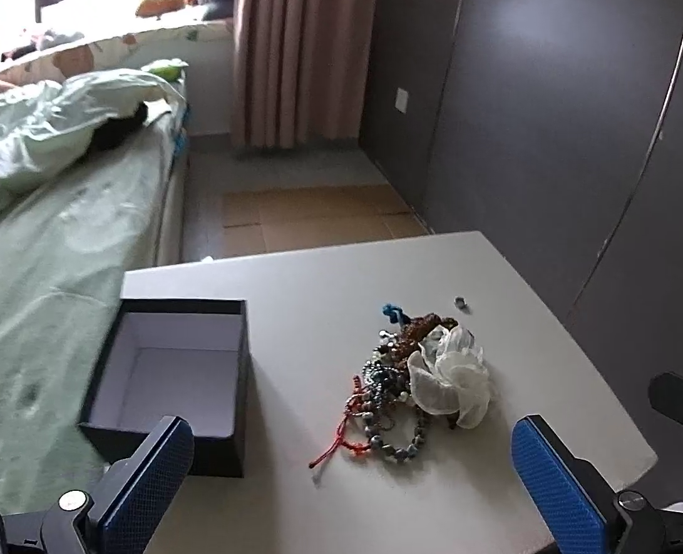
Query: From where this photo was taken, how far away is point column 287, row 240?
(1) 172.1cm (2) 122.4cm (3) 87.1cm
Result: (2) 122.4cm
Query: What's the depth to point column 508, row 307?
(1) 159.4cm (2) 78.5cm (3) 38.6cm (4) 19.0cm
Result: (3) 38.6cm
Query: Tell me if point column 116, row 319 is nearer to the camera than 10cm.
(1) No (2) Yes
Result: (1) No
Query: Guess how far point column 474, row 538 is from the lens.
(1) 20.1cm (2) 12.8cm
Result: (1) 20.1cm
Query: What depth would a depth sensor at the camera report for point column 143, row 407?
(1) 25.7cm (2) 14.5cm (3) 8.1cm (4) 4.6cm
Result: (1) 25.7cm
